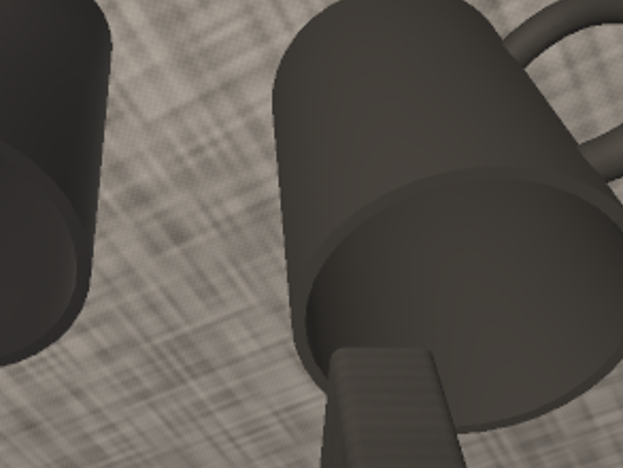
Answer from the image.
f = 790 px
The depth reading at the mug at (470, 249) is 0.245 m.
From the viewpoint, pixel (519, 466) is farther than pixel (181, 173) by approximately 0.107 m.
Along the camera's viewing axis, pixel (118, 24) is 0.236 m out.
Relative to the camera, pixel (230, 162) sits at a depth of 0.270 m.
